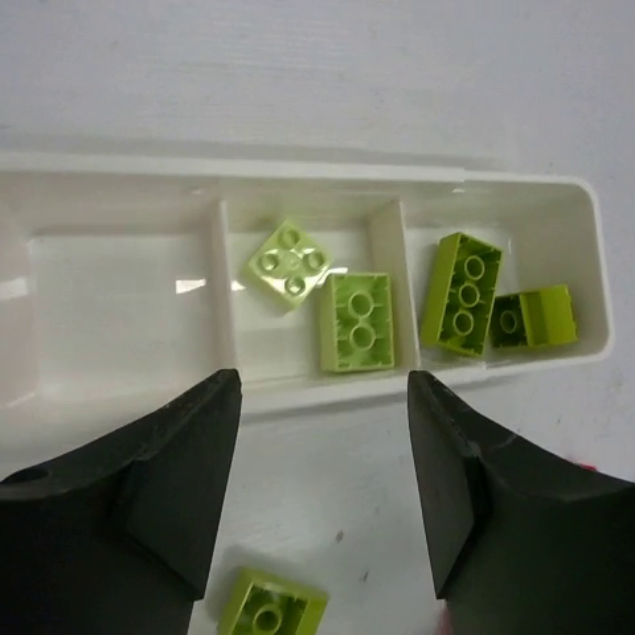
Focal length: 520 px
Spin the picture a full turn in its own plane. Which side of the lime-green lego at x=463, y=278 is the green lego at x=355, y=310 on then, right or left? Left
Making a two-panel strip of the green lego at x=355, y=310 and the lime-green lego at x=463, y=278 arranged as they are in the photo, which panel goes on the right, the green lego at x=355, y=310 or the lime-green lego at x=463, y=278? The lime-green lego
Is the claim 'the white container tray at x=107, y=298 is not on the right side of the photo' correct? Yes
